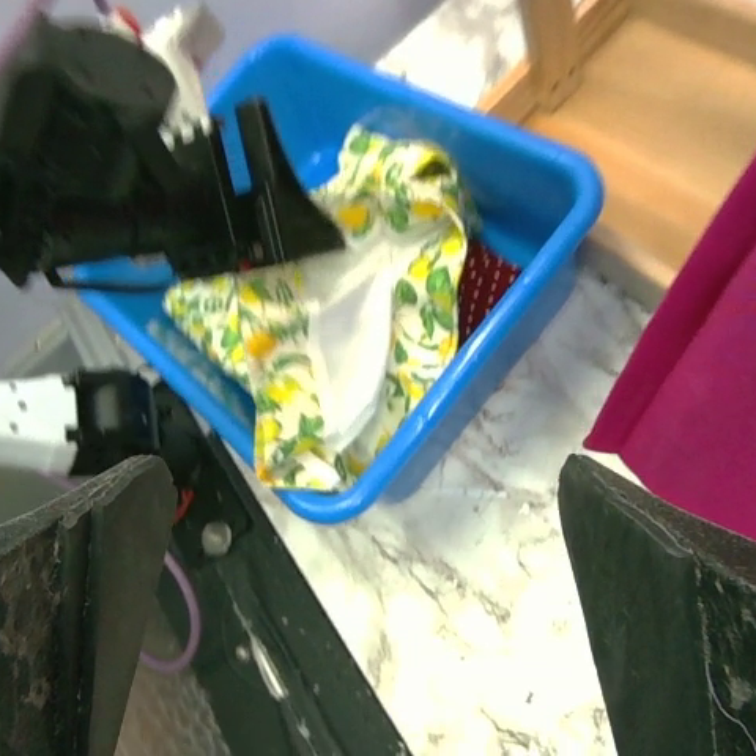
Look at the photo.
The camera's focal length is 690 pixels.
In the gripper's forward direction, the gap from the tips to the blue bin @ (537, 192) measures 36 centimeters.
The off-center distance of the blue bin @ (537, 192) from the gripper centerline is 12 centimeters to the right.
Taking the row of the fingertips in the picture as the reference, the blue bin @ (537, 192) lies above it.
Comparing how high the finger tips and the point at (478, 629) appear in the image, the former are higher.
